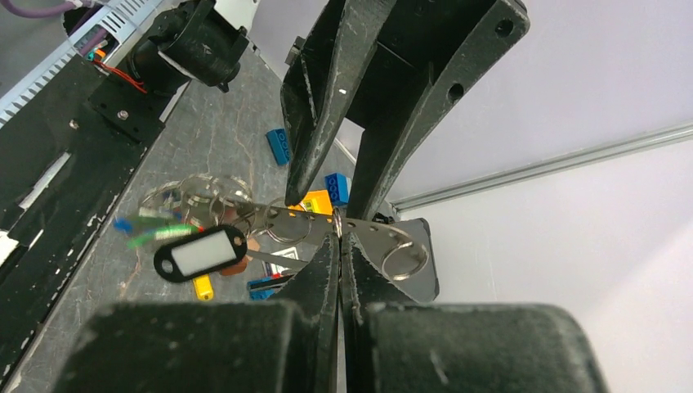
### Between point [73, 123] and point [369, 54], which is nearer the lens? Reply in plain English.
That would be point [369, 54].

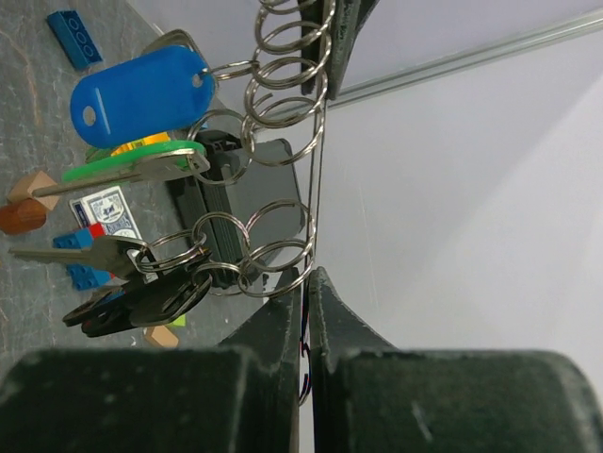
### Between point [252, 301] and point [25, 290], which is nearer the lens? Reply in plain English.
That would be point [25, 290].

